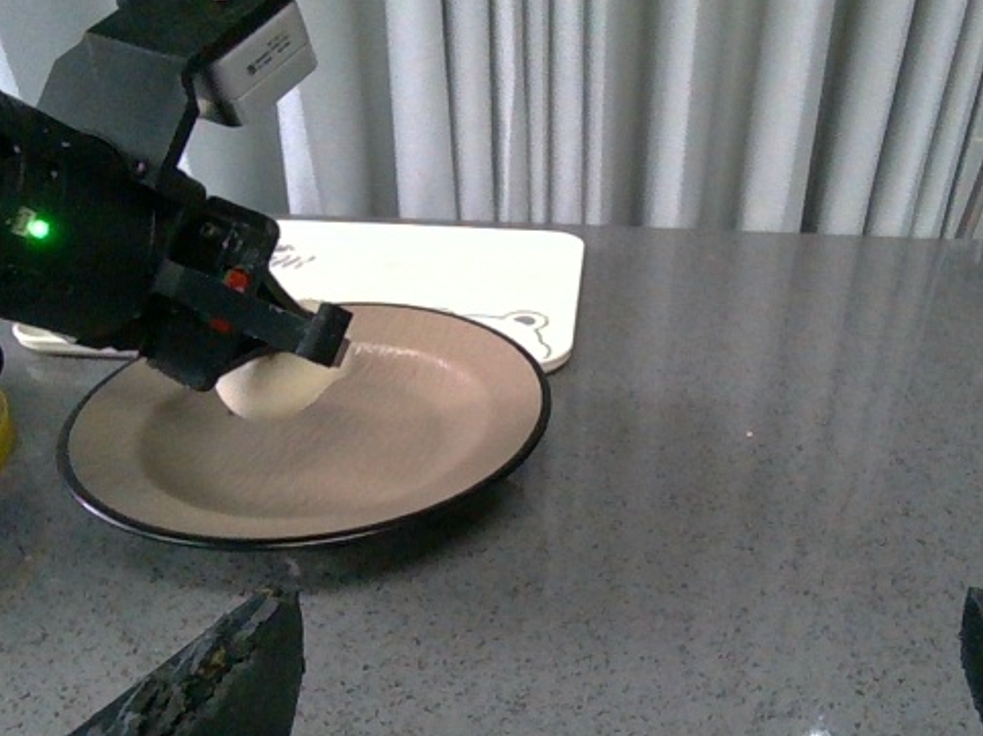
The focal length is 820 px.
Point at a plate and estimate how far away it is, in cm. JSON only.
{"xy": [437, 408], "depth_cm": 42.9}
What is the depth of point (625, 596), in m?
0.34
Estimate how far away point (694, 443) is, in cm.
45.3
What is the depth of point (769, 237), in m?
0.78
